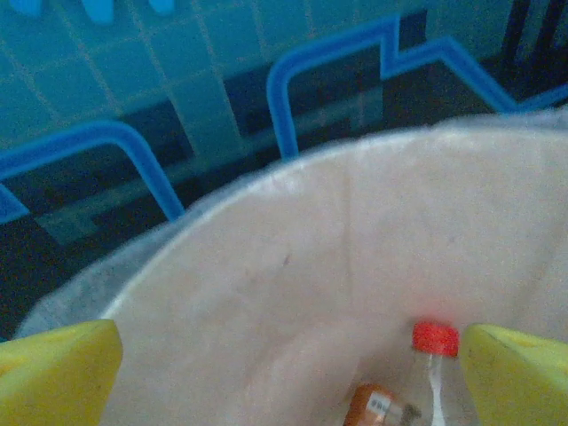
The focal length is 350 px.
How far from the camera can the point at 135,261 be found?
12.7 centimetres

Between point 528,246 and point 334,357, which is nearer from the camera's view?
point 528,246

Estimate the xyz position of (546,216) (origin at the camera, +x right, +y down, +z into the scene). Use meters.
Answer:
(0.119, 0.002, 0.155)

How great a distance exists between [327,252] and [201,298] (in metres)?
0.074

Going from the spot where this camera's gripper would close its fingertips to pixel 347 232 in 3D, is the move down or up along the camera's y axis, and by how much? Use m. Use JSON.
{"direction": "up", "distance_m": 0.024}

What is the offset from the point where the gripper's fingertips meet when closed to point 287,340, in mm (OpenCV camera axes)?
(1, 45, 122)

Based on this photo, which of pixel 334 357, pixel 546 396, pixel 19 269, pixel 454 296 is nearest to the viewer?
pixel 546 396

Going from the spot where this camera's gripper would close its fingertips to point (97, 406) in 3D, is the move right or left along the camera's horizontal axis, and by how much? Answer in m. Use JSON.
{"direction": "left", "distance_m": 0.047}

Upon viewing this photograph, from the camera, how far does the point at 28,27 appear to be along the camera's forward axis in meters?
0.195

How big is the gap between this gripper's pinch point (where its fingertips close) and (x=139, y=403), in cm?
7.3

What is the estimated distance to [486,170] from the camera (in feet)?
0.503

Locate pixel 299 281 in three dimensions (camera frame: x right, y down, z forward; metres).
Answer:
(0.009, 0.039, 0.197)

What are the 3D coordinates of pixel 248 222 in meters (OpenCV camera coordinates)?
(-0.016, 0.004, 0.154)

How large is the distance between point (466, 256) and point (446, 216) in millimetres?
34

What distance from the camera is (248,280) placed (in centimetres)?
17.2

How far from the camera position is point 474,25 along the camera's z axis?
29.8 centimetres

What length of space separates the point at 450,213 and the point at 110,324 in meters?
0.159

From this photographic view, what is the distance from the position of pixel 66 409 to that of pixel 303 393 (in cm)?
20.9

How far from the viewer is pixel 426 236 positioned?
0.190 m

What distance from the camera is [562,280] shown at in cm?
17.3

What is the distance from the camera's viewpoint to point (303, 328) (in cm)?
22.0

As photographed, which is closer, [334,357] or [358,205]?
[358,205]

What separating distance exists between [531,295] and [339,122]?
0.198 metres

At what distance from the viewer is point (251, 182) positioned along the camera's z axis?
152mm

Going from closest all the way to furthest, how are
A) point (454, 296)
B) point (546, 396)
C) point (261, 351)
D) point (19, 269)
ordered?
1. point (546, 396)
2. point (261, 351)
3. point (454, 296)
4. point (19, 269)

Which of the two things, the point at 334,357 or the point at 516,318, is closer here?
the point at 516,318
